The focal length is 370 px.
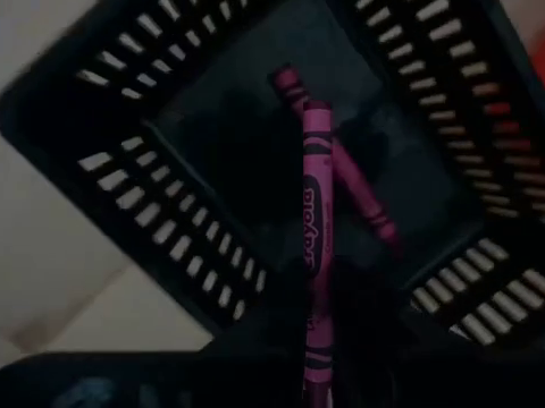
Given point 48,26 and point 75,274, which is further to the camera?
point 75,274

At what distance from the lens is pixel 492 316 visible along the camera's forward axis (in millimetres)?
131

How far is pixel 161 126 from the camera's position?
0.14m

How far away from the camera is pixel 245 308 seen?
0.419ft

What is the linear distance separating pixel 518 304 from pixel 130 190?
0.461 feet

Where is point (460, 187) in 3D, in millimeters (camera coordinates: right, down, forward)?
(81, -7, 155)

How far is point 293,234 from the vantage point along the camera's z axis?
0.509ft

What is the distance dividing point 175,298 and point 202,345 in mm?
75

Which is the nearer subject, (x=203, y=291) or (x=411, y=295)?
(x=203, y=291)

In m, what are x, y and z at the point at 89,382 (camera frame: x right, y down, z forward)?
(-0.018, 0.017, 0.036)

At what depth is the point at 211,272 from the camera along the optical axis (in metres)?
0.13

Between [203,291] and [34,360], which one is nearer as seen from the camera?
[34,360]

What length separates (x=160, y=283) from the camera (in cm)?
10.7

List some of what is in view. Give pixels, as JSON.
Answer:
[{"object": "magenta crayon", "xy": [312, 215]}]

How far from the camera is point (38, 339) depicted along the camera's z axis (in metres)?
0.17

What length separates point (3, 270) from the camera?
0.517 ft

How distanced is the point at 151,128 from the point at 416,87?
10.0 cm

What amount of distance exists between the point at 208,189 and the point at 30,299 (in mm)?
93
